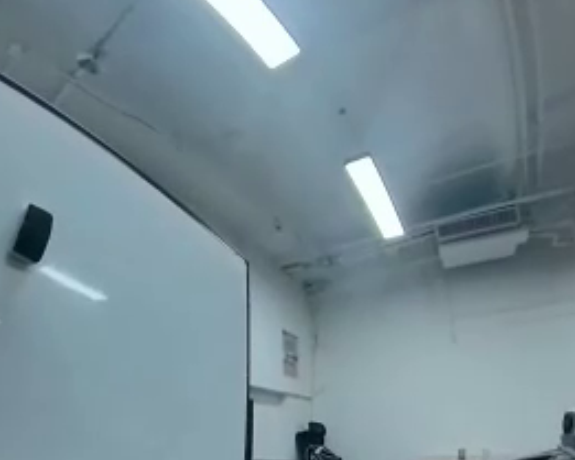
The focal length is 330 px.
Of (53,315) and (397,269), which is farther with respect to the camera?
(397,269)

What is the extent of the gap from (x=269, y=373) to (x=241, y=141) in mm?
2368

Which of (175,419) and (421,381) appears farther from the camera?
(421,381)

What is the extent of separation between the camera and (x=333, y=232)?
4.461m

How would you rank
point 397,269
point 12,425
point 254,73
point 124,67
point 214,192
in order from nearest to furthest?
point 12,425
point 124,67
point 254,73
point 214,192
point 397,269

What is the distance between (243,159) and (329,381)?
9.908 feet

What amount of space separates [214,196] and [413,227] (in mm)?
2095

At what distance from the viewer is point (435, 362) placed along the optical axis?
4.038 meters

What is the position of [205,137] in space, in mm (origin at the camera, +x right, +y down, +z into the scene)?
(-646, -809, 2959)

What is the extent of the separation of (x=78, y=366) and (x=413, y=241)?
433.7cm

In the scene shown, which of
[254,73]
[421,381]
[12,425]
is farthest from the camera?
[421,381]

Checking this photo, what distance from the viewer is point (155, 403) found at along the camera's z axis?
0.659 metres

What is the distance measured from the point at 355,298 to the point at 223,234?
222.1cm

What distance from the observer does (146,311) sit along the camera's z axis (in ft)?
2.423

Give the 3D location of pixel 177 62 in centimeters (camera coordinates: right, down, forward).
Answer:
(-66.6, -120.7, 234.0)

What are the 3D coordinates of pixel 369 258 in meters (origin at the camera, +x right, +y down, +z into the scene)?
(1.143, 0.368, 5.061)

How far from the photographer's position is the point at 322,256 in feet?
13.902

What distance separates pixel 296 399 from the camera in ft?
12.972

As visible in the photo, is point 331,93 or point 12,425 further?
point 331,93

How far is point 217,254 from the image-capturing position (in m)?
1.140

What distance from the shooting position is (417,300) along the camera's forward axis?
4.511 metres

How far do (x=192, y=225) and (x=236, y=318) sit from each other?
353mm

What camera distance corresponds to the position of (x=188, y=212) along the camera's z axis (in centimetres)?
105.9
